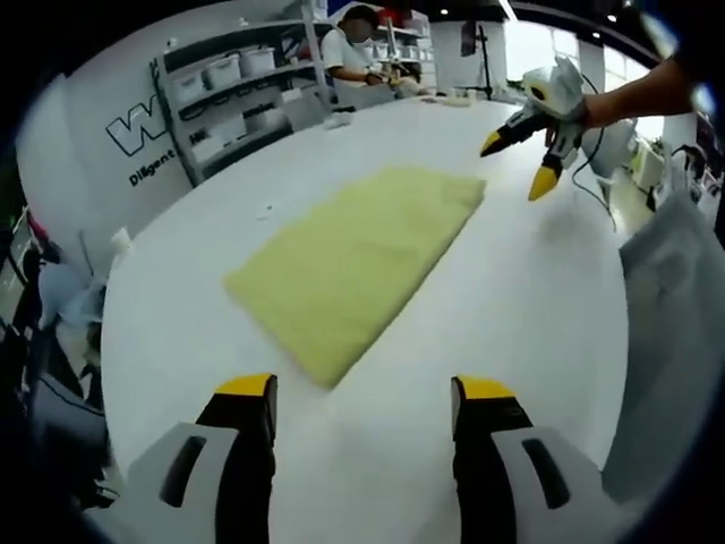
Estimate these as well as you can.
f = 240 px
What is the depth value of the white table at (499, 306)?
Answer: Seen from the camera, the white table at (499, 306) lies at a depth of 0.207 metres.
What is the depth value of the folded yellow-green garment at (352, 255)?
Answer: Seen from the camera, the folded yellow-green garment at (352, 255) lies at a depth of 0.280 metres.
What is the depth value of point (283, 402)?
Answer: Seen from the camera, point (283, 402) lies at a depth of 0.174 metres.
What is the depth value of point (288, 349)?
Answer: Seen from the camera, point (288, 349) lies at a depth of 0.208 metres.
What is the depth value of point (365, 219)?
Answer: Seen from the camera, point (365, 219) lies at a depth of 0.330 metres.
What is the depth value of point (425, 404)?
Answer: Seen from the camera, point (425, 404) lies at a depth of 0.160 metres.
